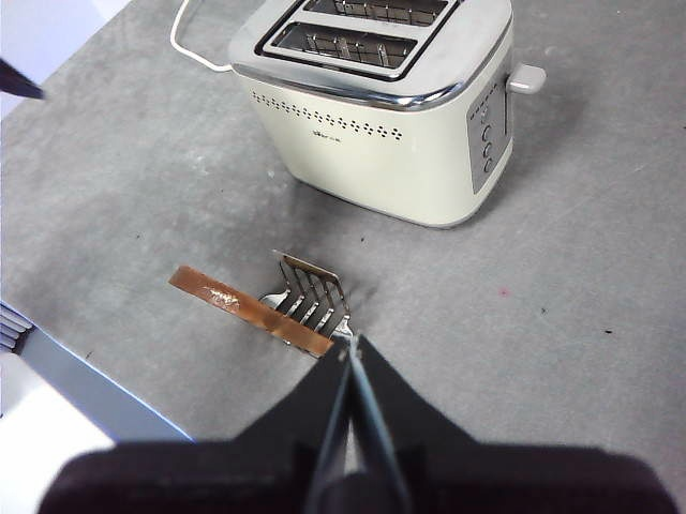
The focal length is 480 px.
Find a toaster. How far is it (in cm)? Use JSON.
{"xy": [379, 96], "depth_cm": 36.6}
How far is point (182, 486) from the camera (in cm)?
5.3
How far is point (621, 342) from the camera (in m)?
0.397
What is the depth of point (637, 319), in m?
0.403
